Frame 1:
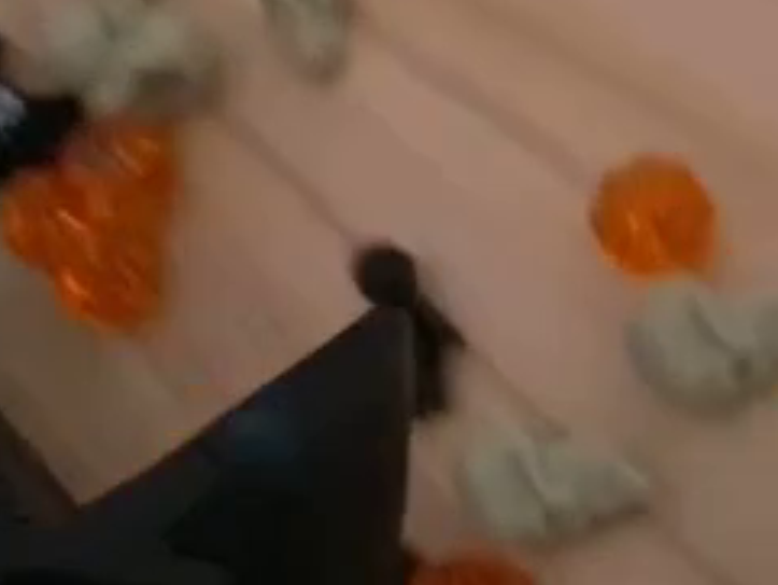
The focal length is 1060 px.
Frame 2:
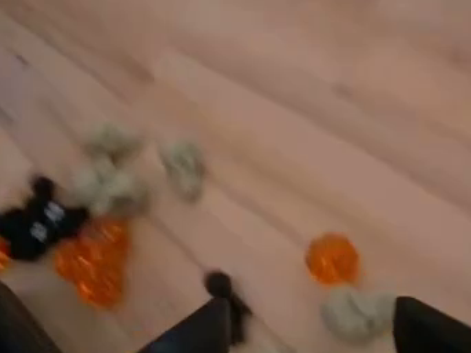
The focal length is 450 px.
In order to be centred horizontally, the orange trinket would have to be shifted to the left.
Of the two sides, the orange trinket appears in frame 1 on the right.
